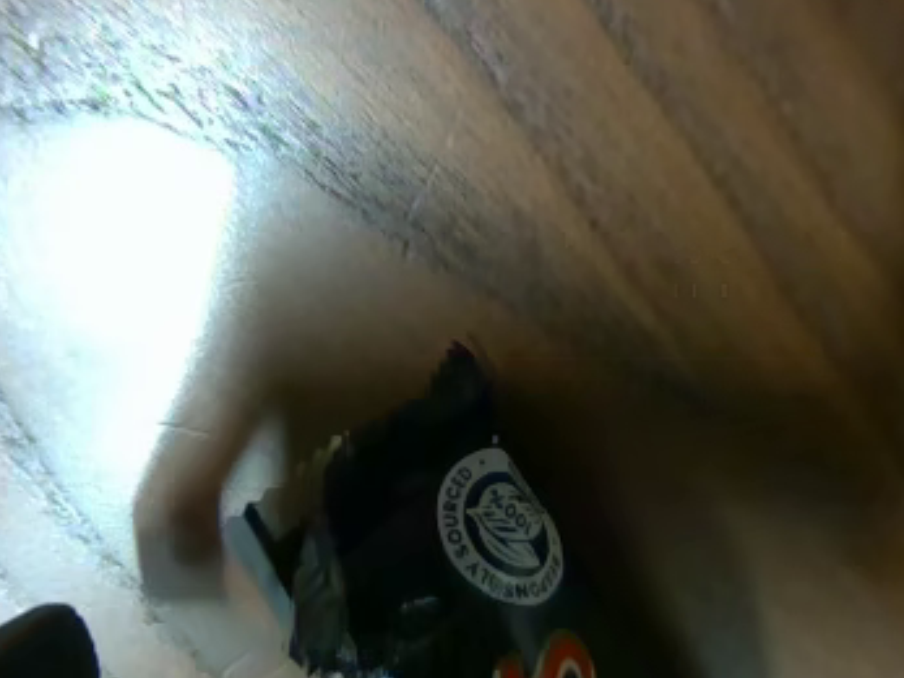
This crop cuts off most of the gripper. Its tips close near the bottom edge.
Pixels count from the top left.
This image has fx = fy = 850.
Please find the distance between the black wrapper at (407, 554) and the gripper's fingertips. 26 millimetres
